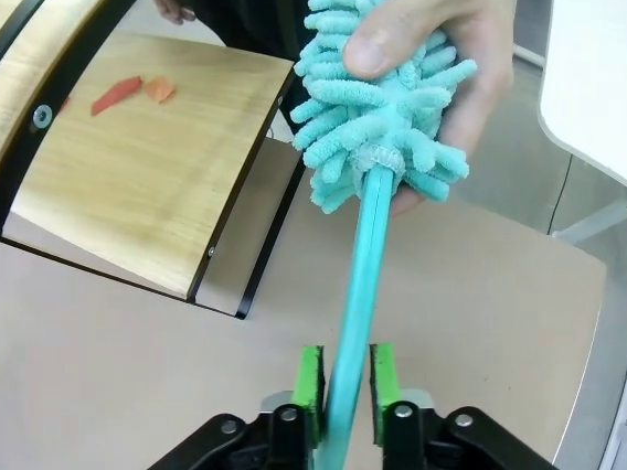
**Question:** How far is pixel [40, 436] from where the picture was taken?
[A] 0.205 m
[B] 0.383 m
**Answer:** [B]

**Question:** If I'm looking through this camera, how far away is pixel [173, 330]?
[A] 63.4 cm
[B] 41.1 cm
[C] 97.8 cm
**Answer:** [B]

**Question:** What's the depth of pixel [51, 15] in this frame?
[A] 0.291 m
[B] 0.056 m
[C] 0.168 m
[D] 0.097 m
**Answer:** [D]

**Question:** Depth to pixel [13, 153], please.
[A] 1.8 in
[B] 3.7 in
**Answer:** [B]

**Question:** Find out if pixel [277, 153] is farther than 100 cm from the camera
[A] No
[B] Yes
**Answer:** [A]

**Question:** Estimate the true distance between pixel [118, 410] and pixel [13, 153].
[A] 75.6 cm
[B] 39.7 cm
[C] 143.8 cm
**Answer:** [B]

